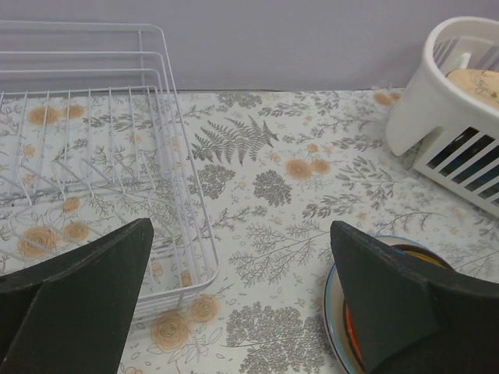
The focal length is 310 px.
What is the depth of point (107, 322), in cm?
10.2
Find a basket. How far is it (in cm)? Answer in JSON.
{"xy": [456, 125], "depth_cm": 41.6}
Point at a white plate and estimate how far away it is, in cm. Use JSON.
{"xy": [333, 292], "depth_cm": 34.8}
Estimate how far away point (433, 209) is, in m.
0.484
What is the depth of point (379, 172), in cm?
50.6
